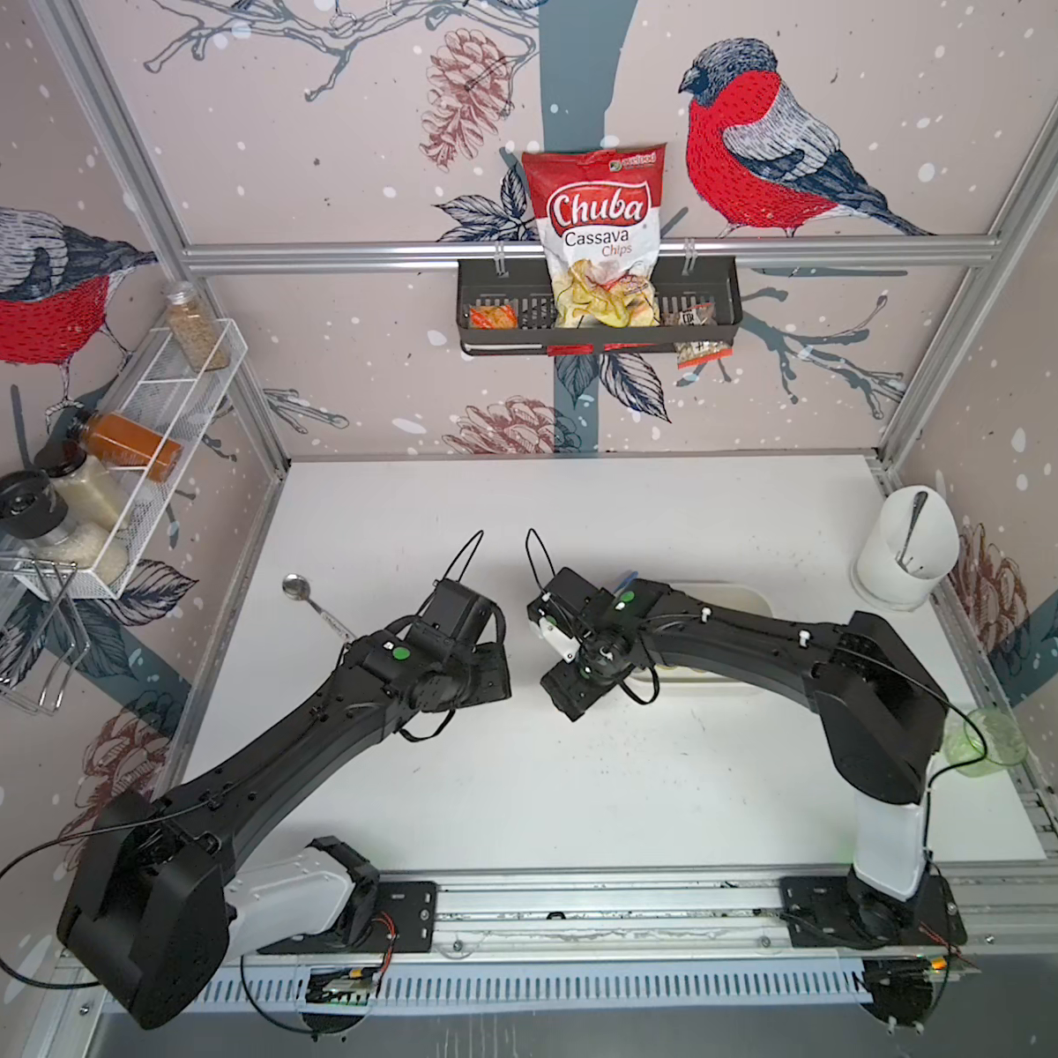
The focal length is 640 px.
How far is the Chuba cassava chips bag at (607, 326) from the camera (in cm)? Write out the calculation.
True size ~ 14.5 cm
Edges: (555, 329), (659, 322)
Apparent size = sqrt((659 - 555)**2 + (329 - 322)**2) = 104 px
Depth = focal length * true size / apparent size = 640 * 14.5 / 104 = 89.2 cm
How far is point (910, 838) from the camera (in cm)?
56.6
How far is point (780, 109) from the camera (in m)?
0.833
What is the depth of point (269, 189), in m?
0.898
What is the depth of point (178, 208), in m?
0.899
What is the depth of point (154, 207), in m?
0.866
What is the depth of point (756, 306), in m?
1.050
